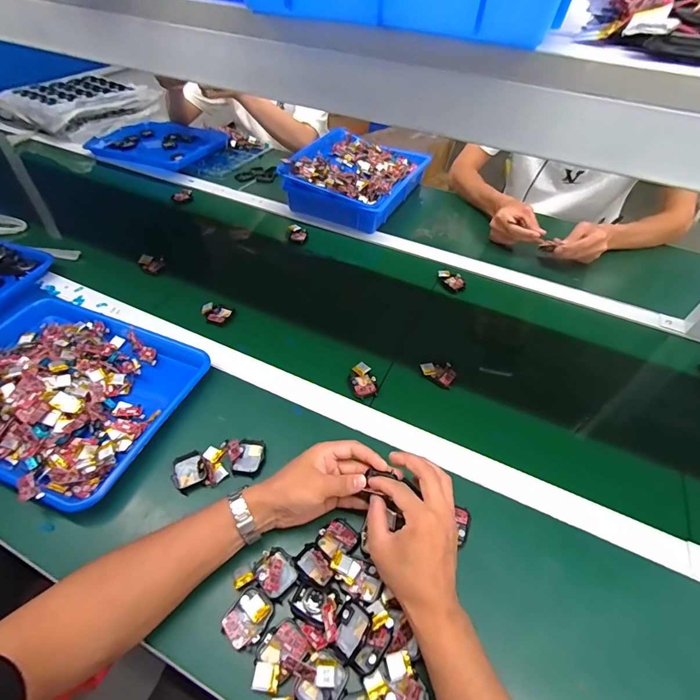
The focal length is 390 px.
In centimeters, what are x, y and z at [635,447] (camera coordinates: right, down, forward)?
(59.7, 20.5, 80.6)

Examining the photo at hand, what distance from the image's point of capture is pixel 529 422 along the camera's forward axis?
528mm

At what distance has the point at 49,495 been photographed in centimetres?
42.0

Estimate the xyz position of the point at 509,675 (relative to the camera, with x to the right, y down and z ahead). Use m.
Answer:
(0.150, 0.304, 0.360)

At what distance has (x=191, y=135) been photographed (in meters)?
1.09

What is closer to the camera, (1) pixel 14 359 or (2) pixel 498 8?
(2) pixel 498 8

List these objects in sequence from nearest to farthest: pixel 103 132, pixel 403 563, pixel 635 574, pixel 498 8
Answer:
1. pixel 498 8
2. pixel 403 563
3. pixel 635 574
4. pixel 103 132

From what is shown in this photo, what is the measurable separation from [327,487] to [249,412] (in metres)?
0.18

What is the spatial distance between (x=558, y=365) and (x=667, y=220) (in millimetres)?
465

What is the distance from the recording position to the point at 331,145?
947 mm

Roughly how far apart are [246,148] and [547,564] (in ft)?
3.77

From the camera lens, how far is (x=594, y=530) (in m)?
0.45

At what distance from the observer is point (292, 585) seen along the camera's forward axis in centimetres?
39.0

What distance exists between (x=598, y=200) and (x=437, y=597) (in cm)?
94.8

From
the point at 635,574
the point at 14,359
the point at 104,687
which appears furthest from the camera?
the point at 104,687

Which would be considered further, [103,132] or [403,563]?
[103,132]

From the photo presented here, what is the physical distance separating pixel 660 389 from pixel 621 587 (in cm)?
49.1

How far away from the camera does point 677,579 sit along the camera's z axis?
0.42m

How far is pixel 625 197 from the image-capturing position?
0.98 metres

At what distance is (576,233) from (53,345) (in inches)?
36.24

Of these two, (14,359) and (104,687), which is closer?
(14,359)

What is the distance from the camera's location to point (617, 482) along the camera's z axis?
1.605 ft

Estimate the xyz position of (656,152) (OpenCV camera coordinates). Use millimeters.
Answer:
(187, -120, 236)
